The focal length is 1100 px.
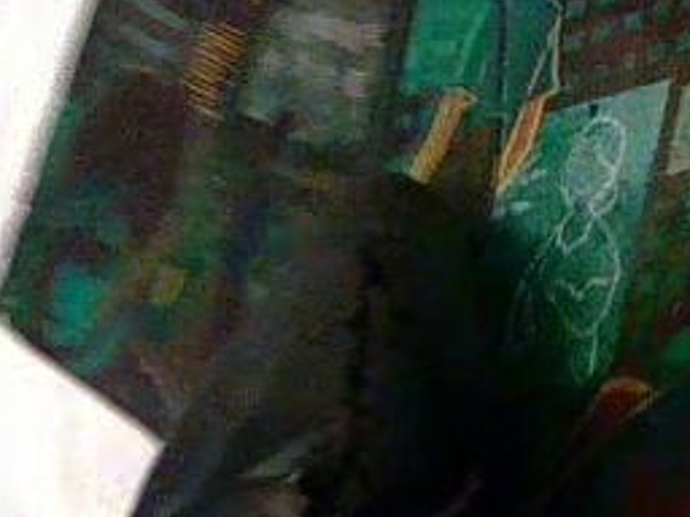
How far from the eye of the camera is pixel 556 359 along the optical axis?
0.295 feet

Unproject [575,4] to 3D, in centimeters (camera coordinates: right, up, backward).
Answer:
(2.3, 2.5, -10.7)

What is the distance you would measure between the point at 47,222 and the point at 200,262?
4.1 cm

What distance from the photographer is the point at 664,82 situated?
9.3 cm

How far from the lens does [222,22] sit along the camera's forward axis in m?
0.162

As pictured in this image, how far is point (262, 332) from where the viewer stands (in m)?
0.076

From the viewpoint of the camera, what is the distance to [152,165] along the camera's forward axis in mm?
171

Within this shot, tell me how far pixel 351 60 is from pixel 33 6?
9.6 centimetres

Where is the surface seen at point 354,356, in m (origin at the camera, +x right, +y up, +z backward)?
(0.001, -0.006, -0.071)

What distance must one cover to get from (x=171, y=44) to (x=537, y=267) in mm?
90

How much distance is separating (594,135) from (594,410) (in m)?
0.027

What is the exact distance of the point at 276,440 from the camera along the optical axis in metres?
0.068

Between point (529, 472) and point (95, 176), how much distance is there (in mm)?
114

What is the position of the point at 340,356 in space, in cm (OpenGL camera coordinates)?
(0.0, -0.6, -7.1)

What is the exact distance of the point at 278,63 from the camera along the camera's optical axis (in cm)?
15.2

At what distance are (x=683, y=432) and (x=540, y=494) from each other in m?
0.012

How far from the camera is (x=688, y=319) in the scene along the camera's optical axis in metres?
0.080

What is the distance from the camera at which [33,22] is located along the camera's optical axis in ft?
0.699
